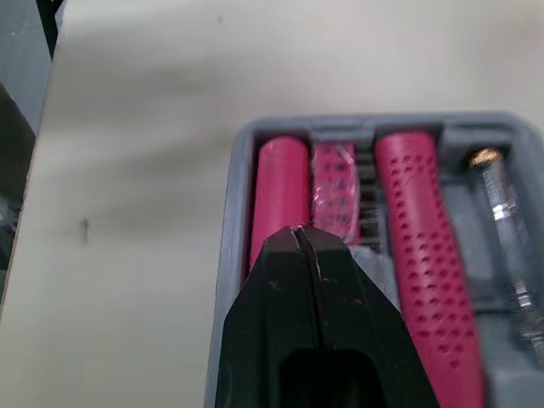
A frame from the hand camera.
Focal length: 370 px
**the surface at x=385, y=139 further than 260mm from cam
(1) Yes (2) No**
2

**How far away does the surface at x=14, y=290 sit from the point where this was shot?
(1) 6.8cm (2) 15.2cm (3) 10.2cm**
2

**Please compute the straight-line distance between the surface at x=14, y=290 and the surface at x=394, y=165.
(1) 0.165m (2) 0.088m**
1

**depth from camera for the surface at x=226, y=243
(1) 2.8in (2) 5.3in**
2

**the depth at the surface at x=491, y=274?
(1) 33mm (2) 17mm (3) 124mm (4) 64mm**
3

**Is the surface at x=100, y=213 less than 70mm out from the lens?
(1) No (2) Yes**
1

